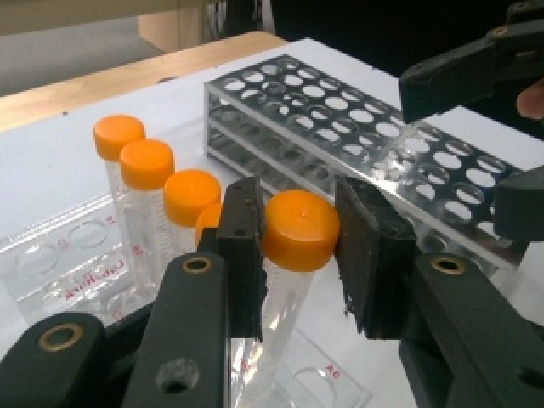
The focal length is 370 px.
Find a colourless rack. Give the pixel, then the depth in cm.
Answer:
(60,262), 16.2 cm

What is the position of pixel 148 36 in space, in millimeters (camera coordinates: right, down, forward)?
(-731, -993, 2155)

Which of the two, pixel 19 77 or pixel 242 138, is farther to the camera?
pixel 19 77

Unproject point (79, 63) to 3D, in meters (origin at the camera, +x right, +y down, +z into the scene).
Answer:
(-1.018, -0.740, 1.902)

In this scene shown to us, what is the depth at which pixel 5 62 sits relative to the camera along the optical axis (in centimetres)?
181.3

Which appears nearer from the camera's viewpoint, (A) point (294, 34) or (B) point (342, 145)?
(B) point (342, 145)

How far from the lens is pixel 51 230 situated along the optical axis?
17.0 cm

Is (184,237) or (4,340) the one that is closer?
(184,237)

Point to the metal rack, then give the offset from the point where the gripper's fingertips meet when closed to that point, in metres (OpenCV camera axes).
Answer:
(374,145), offset (0.065, -0.042, 0.145)

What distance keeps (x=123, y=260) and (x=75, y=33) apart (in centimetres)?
252.7

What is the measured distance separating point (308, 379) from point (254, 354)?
31mm

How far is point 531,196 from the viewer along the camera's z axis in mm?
99

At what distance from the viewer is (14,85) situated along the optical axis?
166.7 centimetres

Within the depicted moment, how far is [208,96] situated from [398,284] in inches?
10.38

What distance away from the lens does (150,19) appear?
6.711ft

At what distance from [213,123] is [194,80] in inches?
6.52

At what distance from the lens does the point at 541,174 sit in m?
0.101

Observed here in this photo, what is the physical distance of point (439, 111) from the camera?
0.550 feet

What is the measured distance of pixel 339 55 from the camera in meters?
0.561
